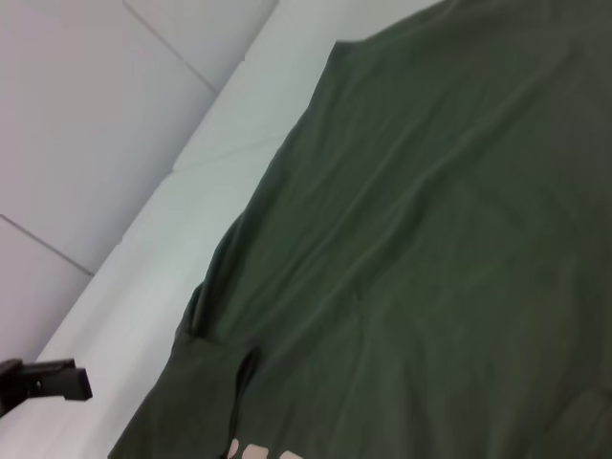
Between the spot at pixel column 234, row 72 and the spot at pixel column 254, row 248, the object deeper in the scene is the spot at pixel column 234, row 72.
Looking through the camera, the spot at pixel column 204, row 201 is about 0.73 m away.
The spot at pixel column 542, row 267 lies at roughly 0.30 m from the camera.
